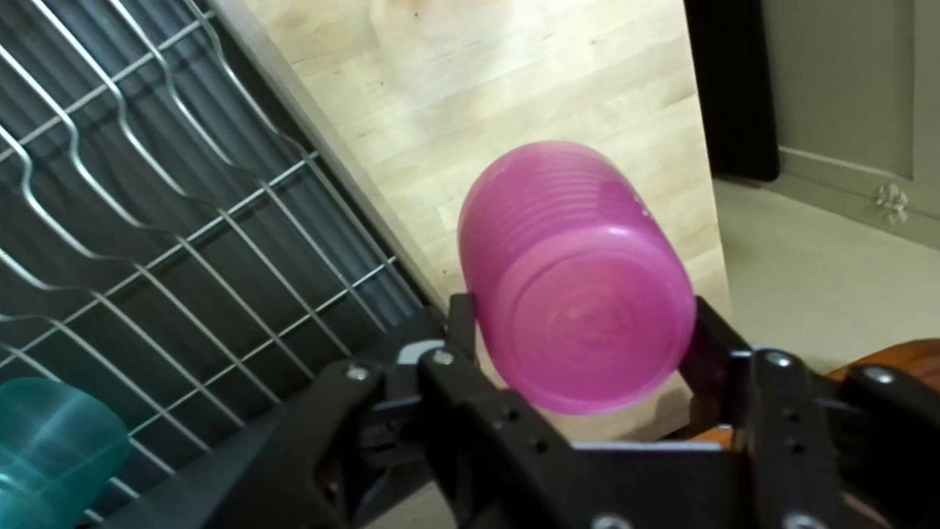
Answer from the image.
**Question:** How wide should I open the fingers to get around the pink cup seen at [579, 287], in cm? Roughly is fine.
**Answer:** about 5 cm

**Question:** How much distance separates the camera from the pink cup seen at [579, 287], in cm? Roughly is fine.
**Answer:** about 14 cm

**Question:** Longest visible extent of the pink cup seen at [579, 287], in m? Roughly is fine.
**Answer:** about 0.09 m

